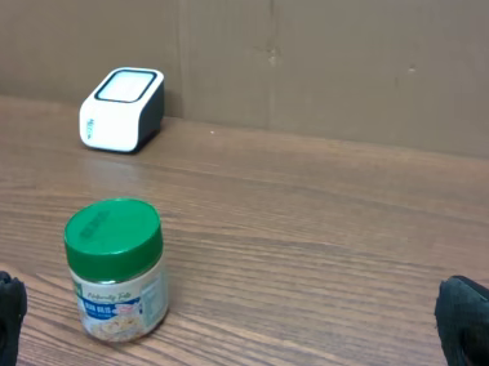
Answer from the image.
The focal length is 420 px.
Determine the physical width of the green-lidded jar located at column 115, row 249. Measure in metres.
0.059

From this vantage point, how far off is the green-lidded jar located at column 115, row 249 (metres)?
0.269

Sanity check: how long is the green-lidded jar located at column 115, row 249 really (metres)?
0.101

